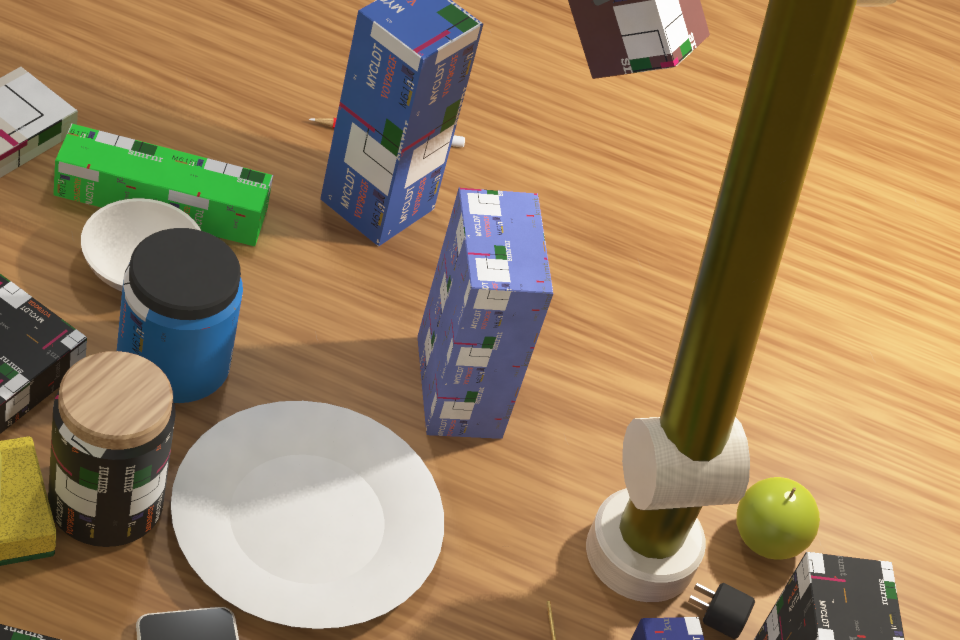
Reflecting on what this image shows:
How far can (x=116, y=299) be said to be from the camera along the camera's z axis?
1.49m

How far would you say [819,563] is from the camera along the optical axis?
1250mm

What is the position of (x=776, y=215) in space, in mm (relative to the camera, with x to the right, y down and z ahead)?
(187, -66, 1189)

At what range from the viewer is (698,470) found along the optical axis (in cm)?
130.7

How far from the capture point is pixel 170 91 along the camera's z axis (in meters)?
1.65

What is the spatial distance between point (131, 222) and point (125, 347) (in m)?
0.15

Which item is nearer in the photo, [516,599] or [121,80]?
[516,599]

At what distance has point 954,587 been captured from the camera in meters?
1.47

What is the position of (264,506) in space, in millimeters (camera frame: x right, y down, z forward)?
(-158, 137, 1385)

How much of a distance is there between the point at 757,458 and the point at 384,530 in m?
0.32

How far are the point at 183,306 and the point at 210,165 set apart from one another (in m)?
0.23

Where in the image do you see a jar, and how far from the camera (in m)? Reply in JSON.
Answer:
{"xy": [182, 309], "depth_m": 1.351}

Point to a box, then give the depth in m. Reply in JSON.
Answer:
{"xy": [164, 179], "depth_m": 1.525}

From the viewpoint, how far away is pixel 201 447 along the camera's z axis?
139.5 cm

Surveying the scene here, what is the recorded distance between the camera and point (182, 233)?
1396mm

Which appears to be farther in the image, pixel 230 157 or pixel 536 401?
pixel 230 157

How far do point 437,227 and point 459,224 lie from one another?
226 millimetres

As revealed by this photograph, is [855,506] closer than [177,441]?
No

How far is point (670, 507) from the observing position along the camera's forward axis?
1325 mm
